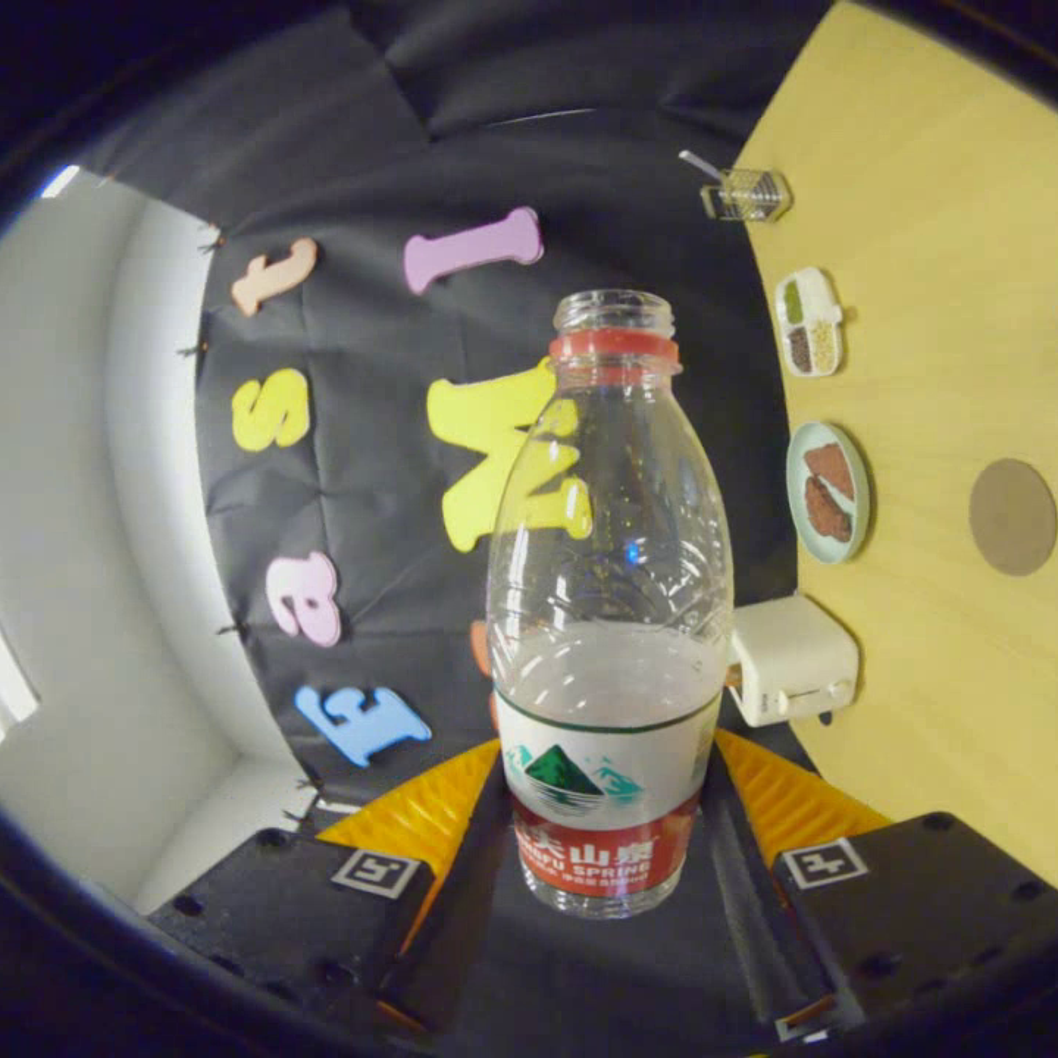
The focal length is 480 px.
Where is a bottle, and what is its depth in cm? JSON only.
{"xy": [607, 563], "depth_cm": 9.8}
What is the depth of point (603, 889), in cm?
10.9
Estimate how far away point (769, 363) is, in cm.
73.6
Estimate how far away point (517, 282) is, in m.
0.76
